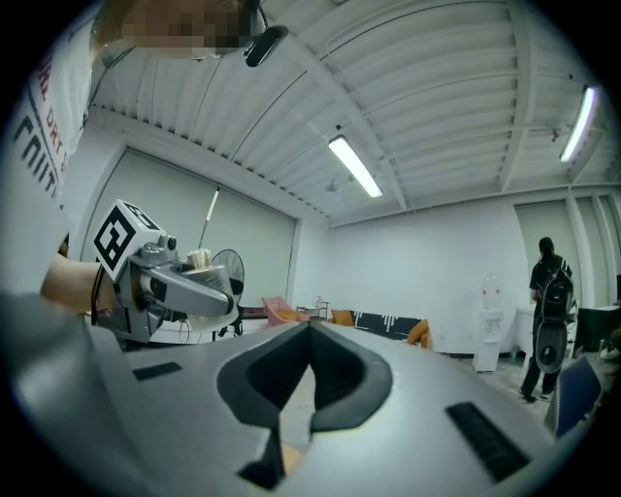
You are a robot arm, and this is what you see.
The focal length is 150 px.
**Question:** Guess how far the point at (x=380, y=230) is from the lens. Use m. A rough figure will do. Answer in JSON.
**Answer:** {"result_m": 3.06}

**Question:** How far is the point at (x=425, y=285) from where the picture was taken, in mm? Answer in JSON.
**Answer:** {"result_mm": 2213}

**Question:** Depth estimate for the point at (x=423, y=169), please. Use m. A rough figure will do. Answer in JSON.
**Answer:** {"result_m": 1.78}

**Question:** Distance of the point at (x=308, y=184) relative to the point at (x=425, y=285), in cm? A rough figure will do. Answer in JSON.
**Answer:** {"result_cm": 285}

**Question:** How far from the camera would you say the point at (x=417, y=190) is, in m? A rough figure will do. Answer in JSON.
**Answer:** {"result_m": 2.29}

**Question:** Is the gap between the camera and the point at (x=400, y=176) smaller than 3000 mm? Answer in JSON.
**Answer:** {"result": true}

